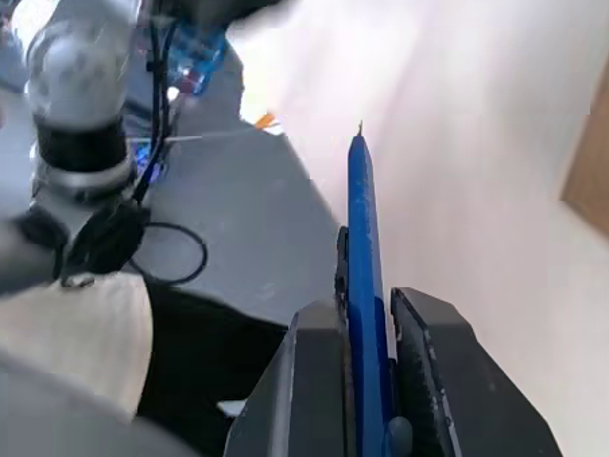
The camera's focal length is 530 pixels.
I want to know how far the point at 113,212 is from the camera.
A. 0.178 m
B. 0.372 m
B. 0.372 m
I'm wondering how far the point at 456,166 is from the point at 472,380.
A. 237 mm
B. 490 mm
A. 237 mm
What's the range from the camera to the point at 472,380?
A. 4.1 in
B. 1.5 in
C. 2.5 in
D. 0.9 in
C. 2.5 in
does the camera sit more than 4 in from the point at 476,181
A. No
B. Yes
B. Yes
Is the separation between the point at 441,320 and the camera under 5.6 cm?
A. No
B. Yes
A. No
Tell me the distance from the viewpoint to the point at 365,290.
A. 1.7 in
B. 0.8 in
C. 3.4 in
C. 3.4 in
